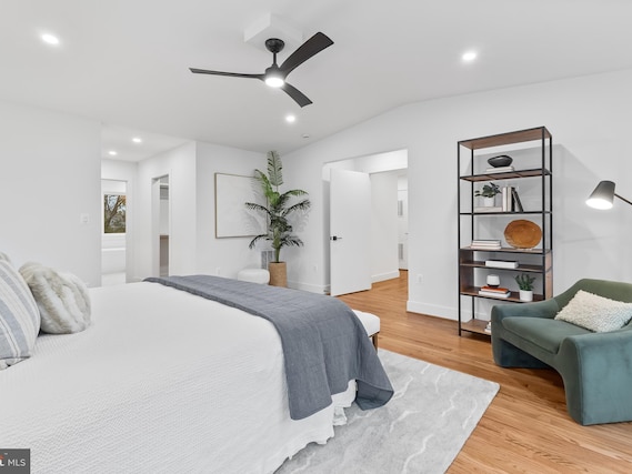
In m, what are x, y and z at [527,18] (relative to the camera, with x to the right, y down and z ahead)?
(1.49, -1.55, 2.33)

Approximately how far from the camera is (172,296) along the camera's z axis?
2131 millimetres

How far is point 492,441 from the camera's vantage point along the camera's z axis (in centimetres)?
175

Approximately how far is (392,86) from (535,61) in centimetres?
129

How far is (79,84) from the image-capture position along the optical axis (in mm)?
3127

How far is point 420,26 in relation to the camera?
8.17 feet

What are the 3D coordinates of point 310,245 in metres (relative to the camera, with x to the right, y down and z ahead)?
(-0.10, 0.15, 5.54)

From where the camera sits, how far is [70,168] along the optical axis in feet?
12.4

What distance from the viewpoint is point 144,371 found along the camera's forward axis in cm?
110

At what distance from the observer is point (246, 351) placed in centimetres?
136

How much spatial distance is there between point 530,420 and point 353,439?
108 cm

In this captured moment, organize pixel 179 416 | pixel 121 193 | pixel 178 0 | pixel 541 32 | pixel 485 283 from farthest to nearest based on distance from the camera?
pixel 121 193 → pixel 485 283 → pixel 541 32 → pixel 178 0 → pixel 179 416

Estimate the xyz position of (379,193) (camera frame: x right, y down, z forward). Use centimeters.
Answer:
(126, -87, 657)

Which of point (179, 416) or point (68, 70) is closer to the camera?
point (179, 416)

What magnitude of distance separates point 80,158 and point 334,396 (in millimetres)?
4021

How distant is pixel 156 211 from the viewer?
6.16 metres

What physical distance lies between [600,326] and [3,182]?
5.36 m

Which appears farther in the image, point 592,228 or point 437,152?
point 437,152

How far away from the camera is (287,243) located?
5740mm

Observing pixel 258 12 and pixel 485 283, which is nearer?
pixel 258 12

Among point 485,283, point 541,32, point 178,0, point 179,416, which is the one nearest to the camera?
point 179,416

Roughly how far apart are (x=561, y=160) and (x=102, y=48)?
4.25m

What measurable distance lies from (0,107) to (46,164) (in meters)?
0.66
